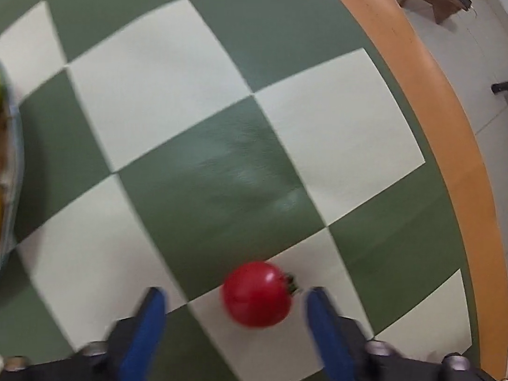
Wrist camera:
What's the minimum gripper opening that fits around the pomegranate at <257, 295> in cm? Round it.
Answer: 3
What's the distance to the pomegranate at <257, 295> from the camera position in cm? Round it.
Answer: 12
